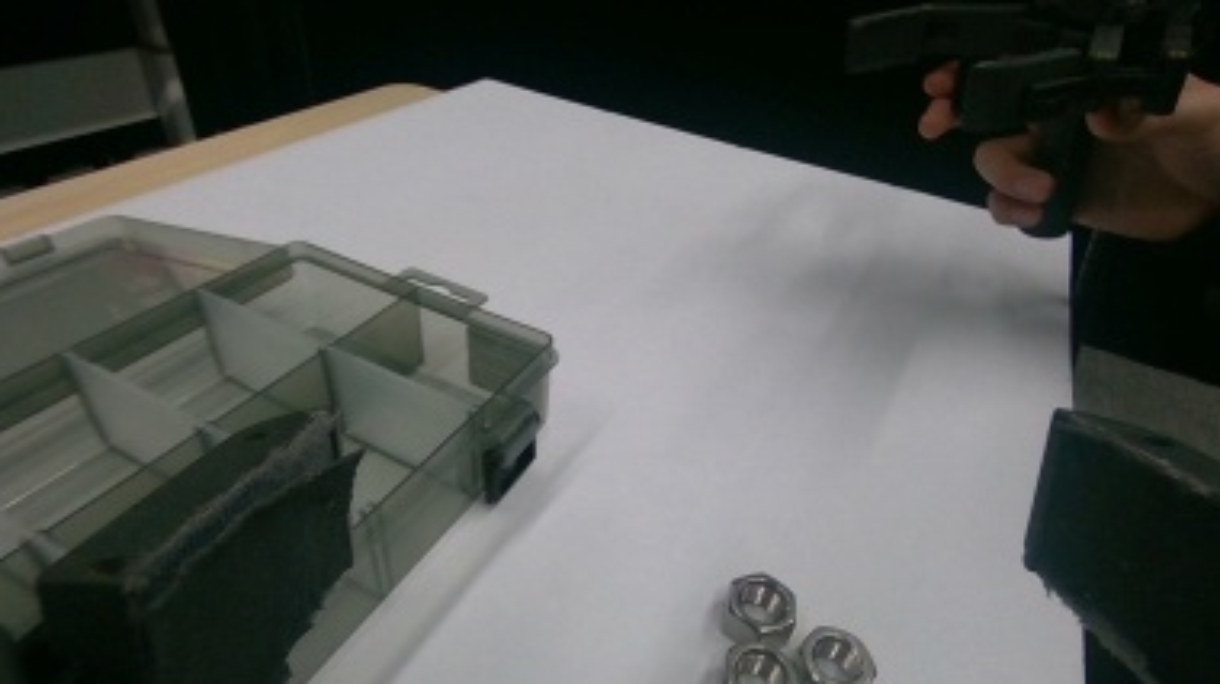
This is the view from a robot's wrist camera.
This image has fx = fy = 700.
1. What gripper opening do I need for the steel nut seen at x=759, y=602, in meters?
~0.022 meters
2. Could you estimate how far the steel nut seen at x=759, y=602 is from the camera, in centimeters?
~22.4 centimeters
